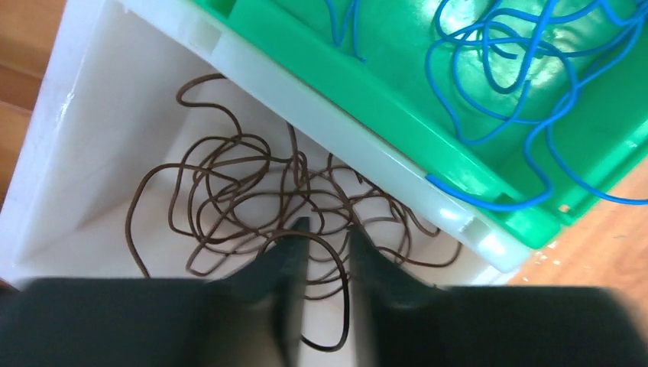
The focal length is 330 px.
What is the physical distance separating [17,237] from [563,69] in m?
0.223

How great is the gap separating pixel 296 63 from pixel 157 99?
72 mm

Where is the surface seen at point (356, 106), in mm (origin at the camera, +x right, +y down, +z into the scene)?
(7, -20, 83)

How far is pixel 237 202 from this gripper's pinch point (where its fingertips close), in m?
0.059

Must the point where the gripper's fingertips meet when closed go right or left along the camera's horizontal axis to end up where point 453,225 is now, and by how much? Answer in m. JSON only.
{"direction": "right", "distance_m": 0.035}

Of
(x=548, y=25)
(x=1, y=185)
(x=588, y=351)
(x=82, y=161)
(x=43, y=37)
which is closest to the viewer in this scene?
(x=588, y=351)

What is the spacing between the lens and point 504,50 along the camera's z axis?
0.143 metres

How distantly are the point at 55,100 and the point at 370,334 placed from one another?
0.347 feet

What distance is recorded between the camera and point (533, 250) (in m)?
0.093

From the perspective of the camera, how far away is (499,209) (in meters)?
0.085

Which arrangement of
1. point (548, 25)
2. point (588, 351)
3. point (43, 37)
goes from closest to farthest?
point (588, 351) < point (548, 25) < point (43, 37)

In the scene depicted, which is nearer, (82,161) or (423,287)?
(423,287)

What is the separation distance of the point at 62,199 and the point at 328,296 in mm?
138

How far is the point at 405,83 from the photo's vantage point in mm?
151

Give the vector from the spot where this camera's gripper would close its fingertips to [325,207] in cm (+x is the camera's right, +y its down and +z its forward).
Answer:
(-0.2, -0.7, 2.8)

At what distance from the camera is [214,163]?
0.559 ft

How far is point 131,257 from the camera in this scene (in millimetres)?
143

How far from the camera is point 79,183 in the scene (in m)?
0.118

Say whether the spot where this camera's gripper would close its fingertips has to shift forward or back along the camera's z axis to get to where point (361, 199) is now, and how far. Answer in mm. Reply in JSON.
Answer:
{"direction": "forward", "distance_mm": 24}

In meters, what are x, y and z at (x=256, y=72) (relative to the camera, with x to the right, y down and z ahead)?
(-0.019, -0.029, 0.083)

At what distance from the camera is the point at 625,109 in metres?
0.115

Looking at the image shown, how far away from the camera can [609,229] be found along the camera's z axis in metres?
0.169

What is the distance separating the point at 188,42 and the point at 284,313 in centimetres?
7.2

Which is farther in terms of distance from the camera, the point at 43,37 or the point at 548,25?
the point at 43,37

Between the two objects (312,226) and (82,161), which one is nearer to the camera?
(82,161)

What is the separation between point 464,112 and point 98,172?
0.513ft

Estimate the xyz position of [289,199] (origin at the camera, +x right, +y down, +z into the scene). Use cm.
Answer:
(-2.1, 0.7, 17.7)
